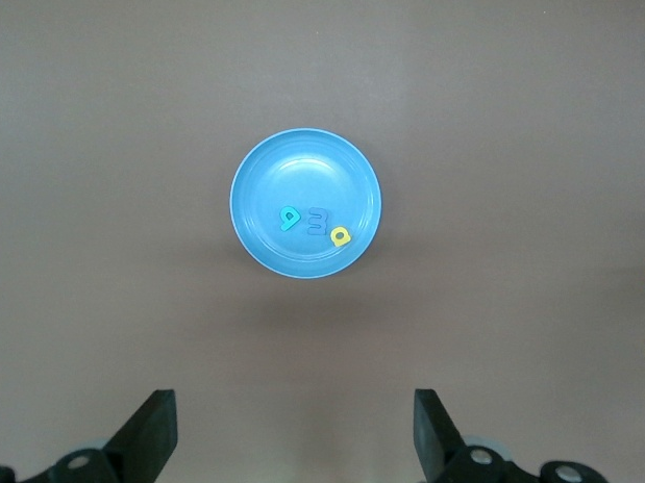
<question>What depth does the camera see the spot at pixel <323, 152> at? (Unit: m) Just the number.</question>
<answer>0.532</answer>
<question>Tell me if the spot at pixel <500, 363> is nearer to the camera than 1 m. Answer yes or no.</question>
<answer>Yes</answer>
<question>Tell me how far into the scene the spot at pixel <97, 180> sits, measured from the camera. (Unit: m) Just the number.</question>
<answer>0.546</answer>
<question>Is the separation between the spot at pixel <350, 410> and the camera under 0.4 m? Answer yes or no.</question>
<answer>No</answer>
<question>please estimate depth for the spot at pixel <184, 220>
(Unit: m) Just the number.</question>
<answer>0.558</answer>
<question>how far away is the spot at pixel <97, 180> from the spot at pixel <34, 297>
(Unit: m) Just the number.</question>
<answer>0.201</answer>
